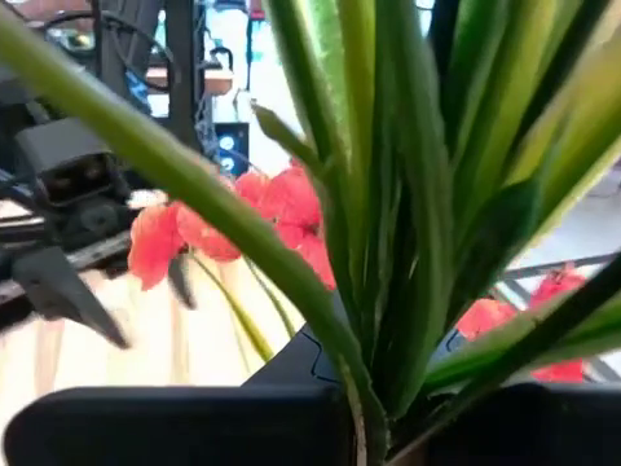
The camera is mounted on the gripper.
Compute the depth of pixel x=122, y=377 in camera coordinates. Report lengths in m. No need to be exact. 0.45 metres
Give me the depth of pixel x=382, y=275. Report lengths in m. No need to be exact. 0.07 metres
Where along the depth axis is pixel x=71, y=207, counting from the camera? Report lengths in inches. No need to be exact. 12 inches
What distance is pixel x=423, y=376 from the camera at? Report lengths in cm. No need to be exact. 7 centimetres
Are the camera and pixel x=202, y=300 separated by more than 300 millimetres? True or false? true
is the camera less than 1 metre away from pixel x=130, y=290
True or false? true
